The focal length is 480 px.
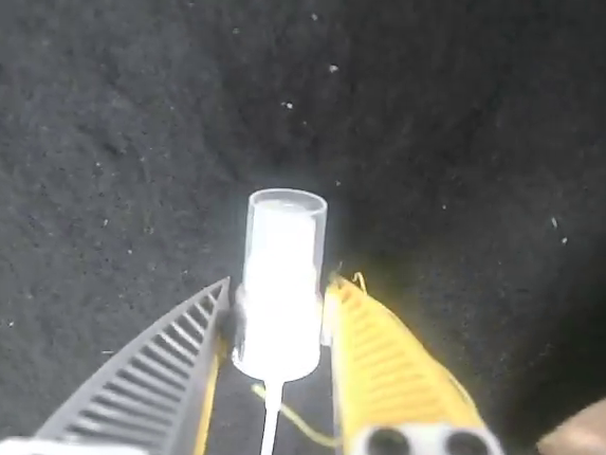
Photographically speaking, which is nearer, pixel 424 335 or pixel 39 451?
pixel 39 451

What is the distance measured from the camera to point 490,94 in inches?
4.51

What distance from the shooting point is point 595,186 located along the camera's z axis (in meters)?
0.117

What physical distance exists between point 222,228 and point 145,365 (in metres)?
0.053

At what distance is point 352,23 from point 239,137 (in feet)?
0.130

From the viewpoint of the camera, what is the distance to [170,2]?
0.120m

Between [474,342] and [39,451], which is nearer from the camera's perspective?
[39,451]

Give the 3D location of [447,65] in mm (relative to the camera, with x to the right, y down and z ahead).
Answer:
(34, -38, 114)

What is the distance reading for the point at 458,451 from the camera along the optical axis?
0.245 feet

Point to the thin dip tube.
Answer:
(268, 435)

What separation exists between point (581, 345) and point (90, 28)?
0.154 m

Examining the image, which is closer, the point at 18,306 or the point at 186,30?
the point at 186,30

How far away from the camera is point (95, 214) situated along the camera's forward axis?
0.142 metres

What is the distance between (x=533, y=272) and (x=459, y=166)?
0.034 metres

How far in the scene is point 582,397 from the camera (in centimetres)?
13.5

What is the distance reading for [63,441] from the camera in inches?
2.84

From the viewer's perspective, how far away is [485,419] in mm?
142

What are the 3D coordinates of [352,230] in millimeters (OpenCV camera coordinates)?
(13, 1, 130)
